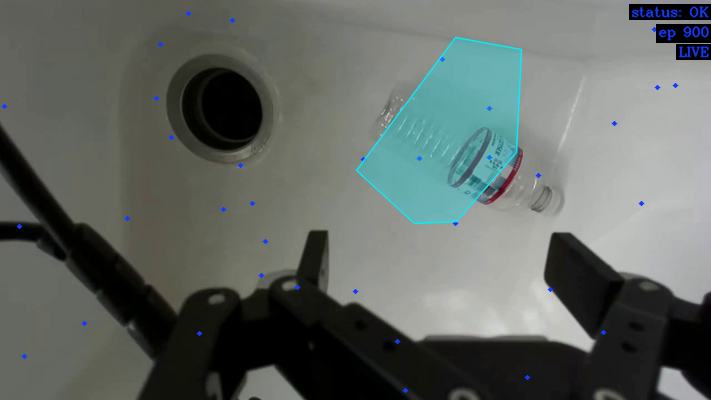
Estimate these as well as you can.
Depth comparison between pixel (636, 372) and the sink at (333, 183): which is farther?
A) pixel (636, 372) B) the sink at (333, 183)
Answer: B)
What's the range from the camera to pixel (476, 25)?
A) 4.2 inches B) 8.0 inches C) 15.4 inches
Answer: C)
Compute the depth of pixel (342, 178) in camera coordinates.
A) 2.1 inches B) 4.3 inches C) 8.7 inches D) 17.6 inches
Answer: D)
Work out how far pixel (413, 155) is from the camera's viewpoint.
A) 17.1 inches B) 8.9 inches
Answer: A)
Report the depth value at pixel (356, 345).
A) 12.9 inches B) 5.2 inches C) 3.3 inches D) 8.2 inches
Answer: C)
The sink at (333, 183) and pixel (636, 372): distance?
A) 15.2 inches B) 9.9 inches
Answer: A)
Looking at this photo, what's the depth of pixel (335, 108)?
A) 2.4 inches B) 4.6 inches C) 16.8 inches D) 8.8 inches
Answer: C)
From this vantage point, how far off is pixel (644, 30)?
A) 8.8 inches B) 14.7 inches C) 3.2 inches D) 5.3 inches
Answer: B)
